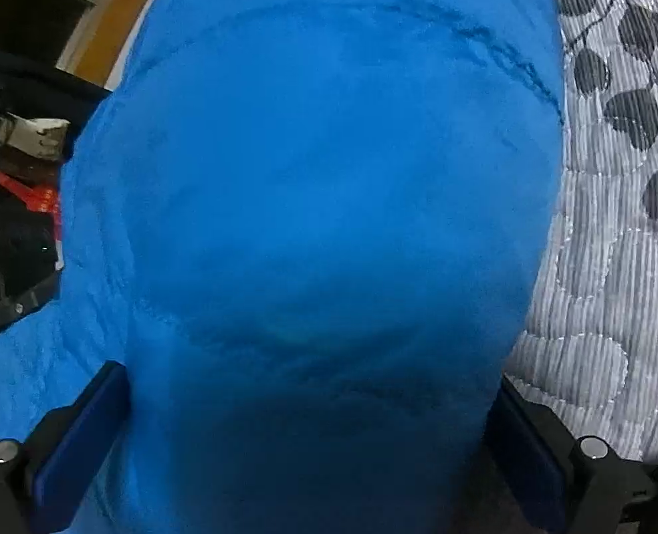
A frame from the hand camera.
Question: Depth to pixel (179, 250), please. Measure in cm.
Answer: 8.9 cm

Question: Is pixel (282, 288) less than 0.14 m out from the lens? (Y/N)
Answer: Y

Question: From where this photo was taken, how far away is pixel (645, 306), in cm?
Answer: 8.0 cm

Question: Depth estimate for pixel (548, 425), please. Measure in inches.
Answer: 3.0 in

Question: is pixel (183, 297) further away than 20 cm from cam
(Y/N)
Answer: N

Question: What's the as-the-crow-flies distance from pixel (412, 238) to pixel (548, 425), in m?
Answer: 0.052 m

